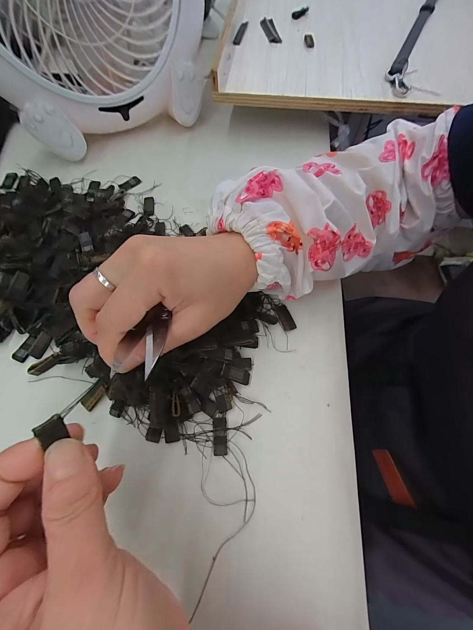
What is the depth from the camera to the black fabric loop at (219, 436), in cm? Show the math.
Edge pixels: (219, 416), (220, 456)
Physical size parallel to the image plane ≈ 2.7 cm
Apparent size = sqrt((220 - 219)^2 + (456 - 416)^2) = 40 px
Focal length ≈ 260 px
Depth = focal length * physical size / apparent size = 260 * 2.7 / 40 = 17.6 cm
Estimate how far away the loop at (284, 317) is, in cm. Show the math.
Edge pixels: (277, 304), (291, 330)
Physical size parallel to the image plane ≈ 2.5 cm
Apparent size = sqrt((291 - 277)^2 + (330 - 304)^2) = 30 px
Depth = focal length * physical size / apparent size = 260 * 2.5 / 30 = 21.7 cm
